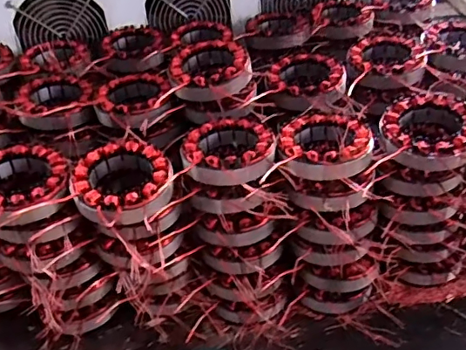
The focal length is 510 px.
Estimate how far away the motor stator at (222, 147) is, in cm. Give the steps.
Edges: (180, 151), (275, 151)
True size ≈ 9.0 cm
Size in the image = 275 − 180 = 95 px
Distance = focal length × true size ÷ size in the image = 510 × 9.0 ÷ 95 = 48.3 cm
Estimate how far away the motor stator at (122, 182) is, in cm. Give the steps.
Edges: (70, 182), (174, 183)
True size ≈ 9.2 cm
Size in the image = √((174 − 70)² + (183 − 182)²) = 104 px
Distance = focal length × true size ÷ size in the image = 510 × 9.2 ÷ 104 = 45.1 cm
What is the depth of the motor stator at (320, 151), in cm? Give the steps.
Edges: (277, 146), (373, 146)
True size ≈ 9.0 cm
Size in the image = 373 − 277 = 96 px
Distance = focal length × true size ÷ size in the image = 510 × 9.0 ÷ 96 = 47.8 cm
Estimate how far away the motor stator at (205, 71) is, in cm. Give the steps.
Edges: (168, 71), (252, 71)
True size ≈ 8.8 cm
Size in the image = 252 − 168 = 84 px
Distance = focal length × true size ÷ size in the image = 510 × 8.8 ÷ 84 = 53.4 cm
